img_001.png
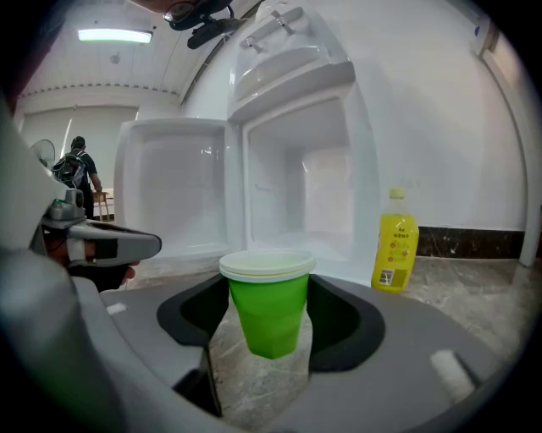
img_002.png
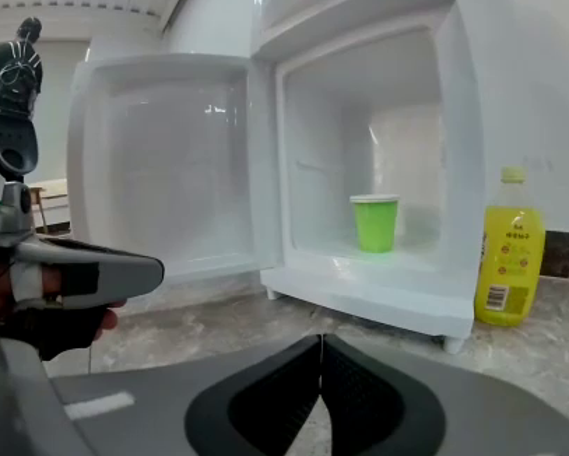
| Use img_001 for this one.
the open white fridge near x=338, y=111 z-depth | 0.200 m |
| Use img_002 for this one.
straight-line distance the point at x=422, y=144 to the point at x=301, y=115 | 0.219 m |
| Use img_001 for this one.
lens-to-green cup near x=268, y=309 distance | 0.069 m |
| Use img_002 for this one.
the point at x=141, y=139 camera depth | 0.293 m |
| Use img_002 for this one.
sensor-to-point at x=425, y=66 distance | 0.223 m |
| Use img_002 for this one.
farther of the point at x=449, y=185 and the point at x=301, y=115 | the point at x=301, y=115 |
